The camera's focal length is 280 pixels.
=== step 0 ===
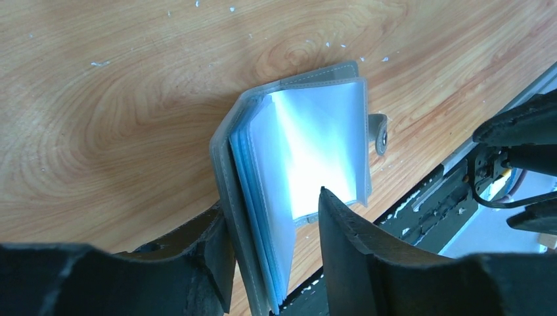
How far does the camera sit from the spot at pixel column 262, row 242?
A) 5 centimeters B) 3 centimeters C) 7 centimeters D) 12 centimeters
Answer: D
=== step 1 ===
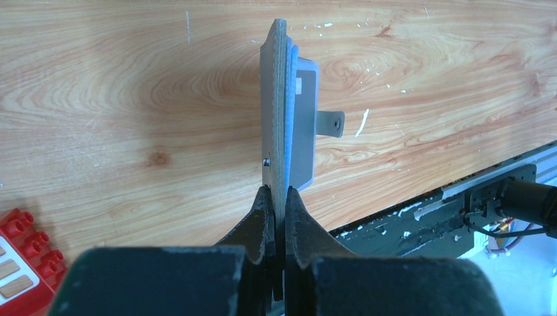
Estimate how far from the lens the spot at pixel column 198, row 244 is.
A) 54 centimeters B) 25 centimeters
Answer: B
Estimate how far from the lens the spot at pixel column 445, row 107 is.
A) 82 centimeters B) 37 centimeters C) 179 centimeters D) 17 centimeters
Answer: B
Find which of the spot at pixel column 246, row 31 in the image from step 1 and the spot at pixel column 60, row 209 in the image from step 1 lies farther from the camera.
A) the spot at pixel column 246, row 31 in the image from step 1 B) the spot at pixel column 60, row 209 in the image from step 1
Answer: A
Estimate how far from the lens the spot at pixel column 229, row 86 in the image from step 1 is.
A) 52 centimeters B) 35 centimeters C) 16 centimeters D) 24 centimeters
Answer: D
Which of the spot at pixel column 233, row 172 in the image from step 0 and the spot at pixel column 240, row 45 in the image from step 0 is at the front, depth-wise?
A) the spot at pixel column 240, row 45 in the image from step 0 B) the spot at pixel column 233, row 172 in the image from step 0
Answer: B
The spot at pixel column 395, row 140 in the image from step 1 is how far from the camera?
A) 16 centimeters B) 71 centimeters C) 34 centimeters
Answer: C
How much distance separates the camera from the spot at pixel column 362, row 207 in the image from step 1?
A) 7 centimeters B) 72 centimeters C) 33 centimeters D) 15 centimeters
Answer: C
